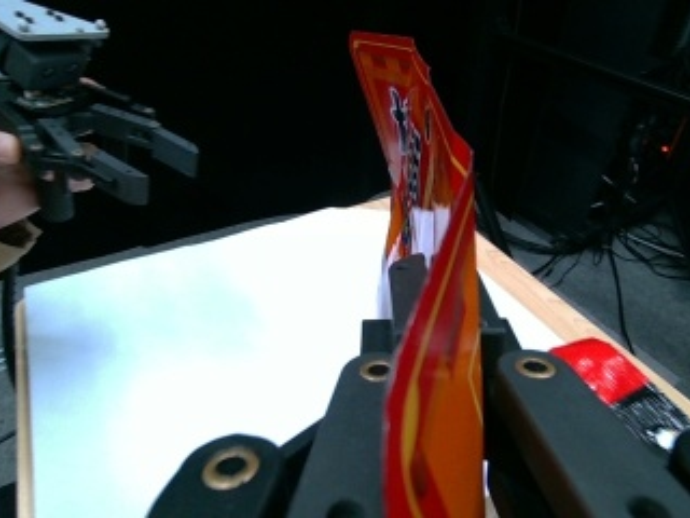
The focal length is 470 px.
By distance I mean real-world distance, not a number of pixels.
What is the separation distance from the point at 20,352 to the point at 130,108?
285mm

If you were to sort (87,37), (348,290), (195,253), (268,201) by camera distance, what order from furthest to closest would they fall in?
(268,201) → (195,253) → (348,290) → (87,37)

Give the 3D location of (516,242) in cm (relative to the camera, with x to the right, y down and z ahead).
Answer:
(66.4, -6.3, 175.6)

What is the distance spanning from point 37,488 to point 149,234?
1.083 m

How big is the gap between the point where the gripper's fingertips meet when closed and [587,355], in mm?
189

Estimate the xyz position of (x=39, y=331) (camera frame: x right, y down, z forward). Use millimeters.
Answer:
(-320, 76, 525)

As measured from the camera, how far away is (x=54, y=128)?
347 millimetres

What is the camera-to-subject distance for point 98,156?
342 millimetres

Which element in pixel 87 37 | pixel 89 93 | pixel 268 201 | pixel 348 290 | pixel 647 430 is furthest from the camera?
pixel 268 201

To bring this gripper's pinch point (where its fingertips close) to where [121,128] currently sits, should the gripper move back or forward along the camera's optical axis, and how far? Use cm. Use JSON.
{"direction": "forward", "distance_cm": 26.6}

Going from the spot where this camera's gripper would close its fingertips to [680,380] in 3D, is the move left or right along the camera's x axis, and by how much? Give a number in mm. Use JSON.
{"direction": "right", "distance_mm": 959}

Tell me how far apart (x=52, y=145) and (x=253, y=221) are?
3.886 ft

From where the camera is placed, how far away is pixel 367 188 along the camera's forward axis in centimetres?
166.7

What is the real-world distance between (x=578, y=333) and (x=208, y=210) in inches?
45.50

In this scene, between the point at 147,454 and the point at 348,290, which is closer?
the point at 147,454

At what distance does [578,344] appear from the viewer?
0.265m

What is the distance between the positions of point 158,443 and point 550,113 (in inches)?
59.82

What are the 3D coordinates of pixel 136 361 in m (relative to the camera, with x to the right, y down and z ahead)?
(-0.208, 0.103, 0.493)

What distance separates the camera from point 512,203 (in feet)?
5.618

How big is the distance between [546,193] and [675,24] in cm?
71.2

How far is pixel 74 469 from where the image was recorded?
1.326ft

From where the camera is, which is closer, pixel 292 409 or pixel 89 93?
pixel 89 93

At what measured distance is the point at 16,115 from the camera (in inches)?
13.60

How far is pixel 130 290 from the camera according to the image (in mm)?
576

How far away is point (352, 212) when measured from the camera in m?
0.718

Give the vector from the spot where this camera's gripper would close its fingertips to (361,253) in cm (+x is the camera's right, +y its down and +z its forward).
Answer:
(0.4, -1.4, 52.7)

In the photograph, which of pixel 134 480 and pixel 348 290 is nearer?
pixel 134 480
